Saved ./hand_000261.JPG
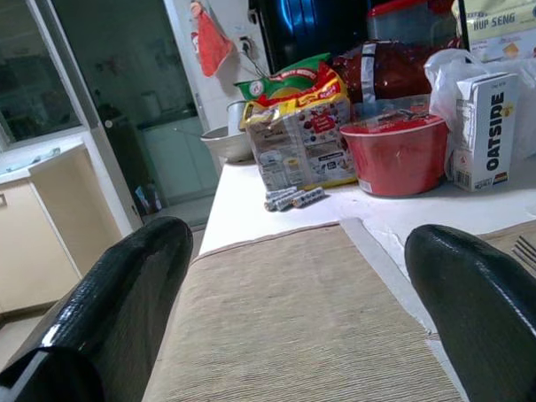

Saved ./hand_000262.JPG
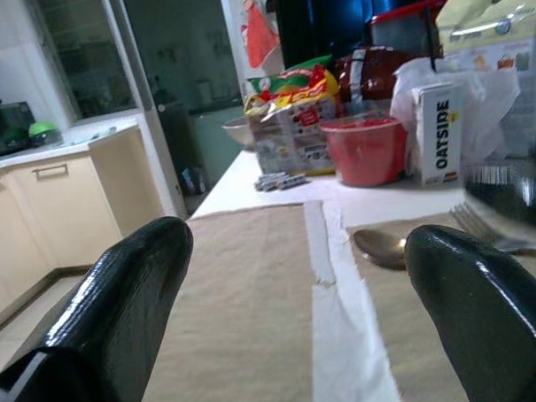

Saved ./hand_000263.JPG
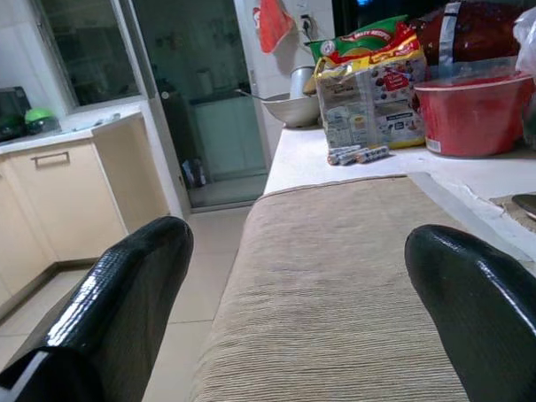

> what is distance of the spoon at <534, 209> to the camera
around 263 mm
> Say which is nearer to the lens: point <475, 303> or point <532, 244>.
point <475, 303>
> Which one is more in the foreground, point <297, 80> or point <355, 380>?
point <355, 380>
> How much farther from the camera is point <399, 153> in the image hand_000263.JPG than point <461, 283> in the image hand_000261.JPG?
404 mm
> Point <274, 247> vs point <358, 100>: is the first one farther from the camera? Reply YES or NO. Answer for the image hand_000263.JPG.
NO
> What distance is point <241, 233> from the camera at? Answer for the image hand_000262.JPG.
around 420 mm
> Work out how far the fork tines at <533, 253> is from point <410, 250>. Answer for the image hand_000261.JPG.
around 235 mm
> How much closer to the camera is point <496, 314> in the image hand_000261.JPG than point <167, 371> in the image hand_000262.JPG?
170 mm
